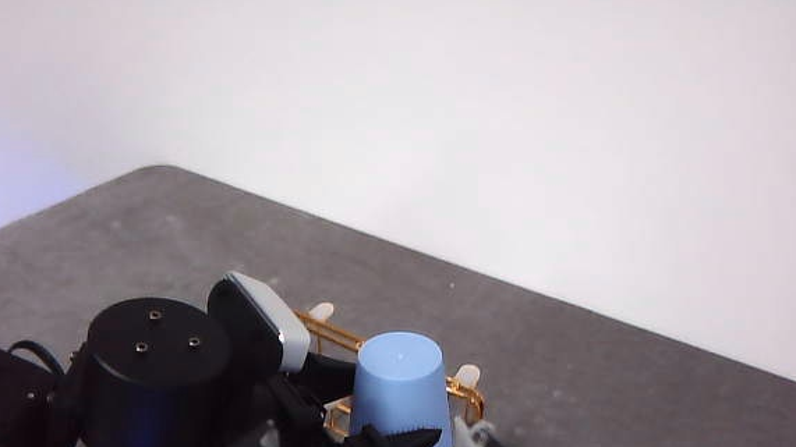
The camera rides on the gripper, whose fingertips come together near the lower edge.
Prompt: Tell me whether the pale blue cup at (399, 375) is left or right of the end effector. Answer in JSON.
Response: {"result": "right"}

